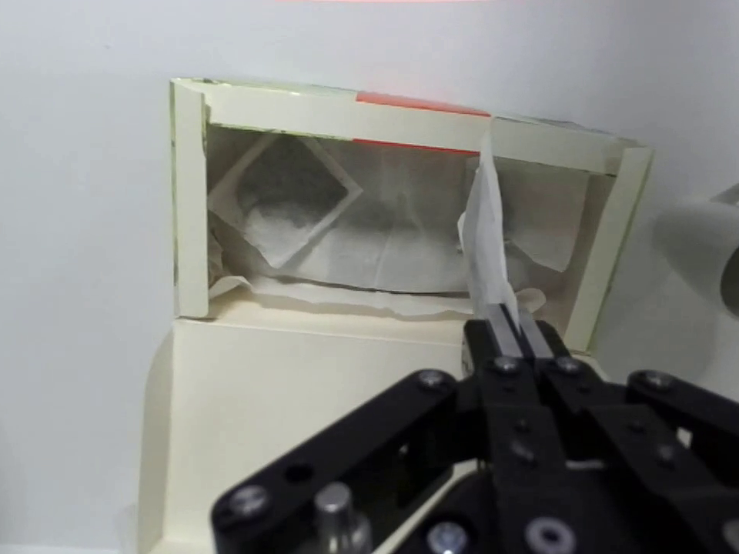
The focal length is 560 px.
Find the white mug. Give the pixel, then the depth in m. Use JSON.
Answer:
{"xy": [695, 238], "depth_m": 0.374}

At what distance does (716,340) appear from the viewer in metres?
0.47

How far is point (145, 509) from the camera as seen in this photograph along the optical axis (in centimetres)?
30.9

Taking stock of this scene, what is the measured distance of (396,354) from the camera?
32.0 centimetres

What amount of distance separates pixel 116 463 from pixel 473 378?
477 millimetres

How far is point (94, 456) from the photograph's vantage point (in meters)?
0.51

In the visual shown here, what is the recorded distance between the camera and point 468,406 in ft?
0.39

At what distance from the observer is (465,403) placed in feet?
0.40

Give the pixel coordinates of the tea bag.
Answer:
(486,231)

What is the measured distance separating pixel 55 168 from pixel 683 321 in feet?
1.64

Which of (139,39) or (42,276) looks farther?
(42,276)

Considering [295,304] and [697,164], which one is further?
[697,164]

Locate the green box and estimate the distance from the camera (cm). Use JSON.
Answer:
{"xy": [279, 111], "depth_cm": 27.8}

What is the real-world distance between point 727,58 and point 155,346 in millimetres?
482

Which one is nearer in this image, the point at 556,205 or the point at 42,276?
the point at 556,205

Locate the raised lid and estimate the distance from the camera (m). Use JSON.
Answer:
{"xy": [303, 415], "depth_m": 0.324}

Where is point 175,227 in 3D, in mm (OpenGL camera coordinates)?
(-99, 25, -298)

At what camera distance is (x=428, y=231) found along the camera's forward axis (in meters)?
0.36

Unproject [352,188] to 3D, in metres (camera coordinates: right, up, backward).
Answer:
(-0.010, 0.053, -0.337)

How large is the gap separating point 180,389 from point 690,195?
385 millimetres

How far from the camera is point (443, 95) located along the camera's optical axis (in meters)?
0.40
